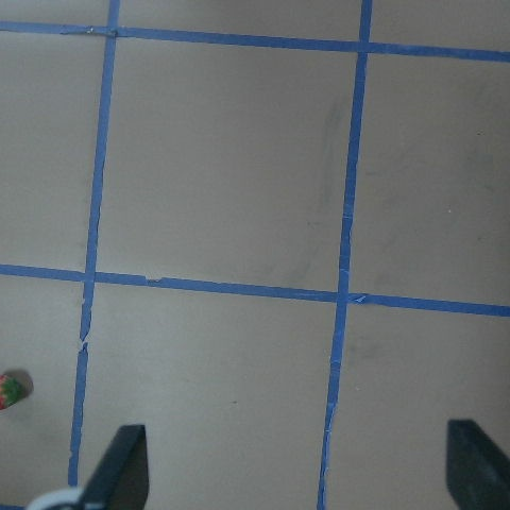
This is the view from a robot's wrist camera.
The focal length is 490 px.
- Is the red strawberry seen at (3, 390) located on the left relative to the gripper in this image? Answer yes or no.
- yes
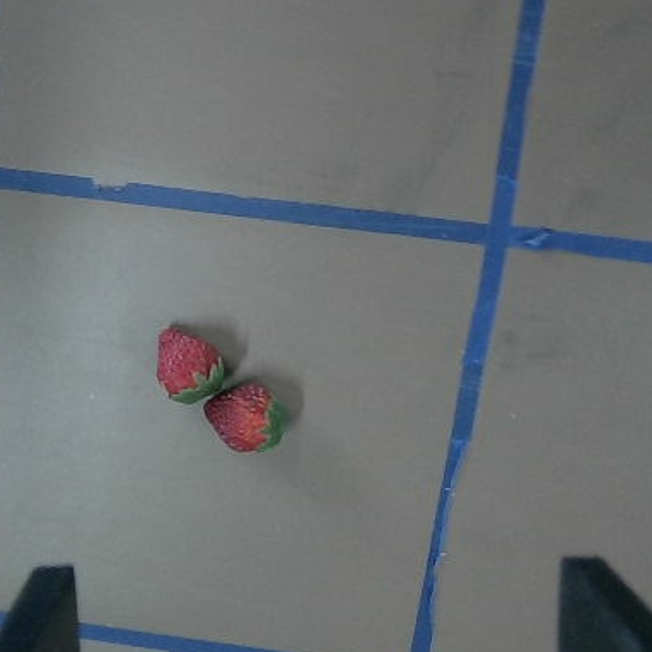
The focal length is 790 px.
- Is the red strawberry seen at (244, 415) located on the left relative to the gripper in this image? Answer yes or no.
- yes
